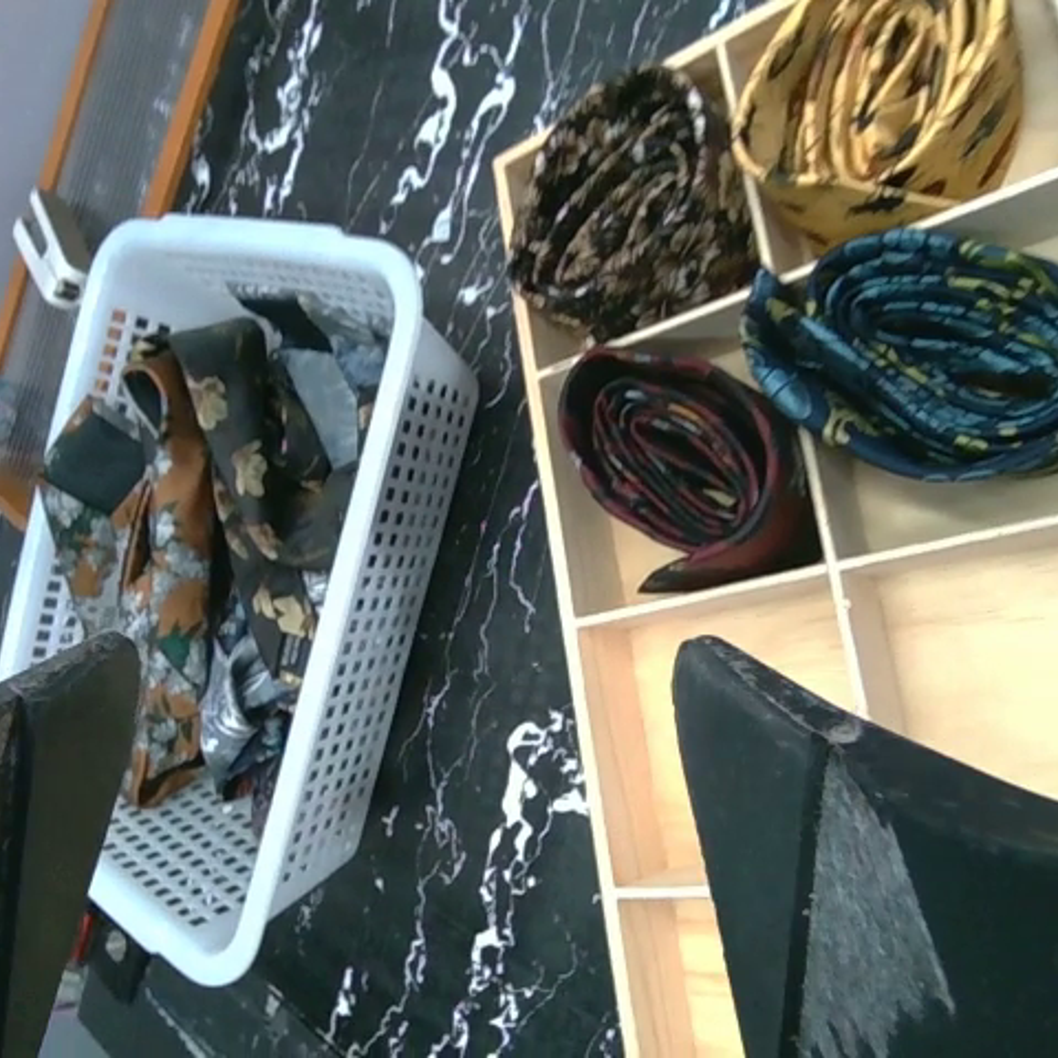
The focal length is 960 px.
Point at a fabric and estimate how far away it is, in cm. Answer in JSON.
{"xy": [946, 362], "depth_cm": 31.4}
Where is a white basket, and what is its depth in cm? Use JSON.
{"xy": [192, 887], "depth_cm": 48.9}
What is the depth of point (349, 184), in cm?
58.4
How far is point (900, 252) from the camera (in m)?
0.321
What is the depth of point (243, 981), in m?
0.571
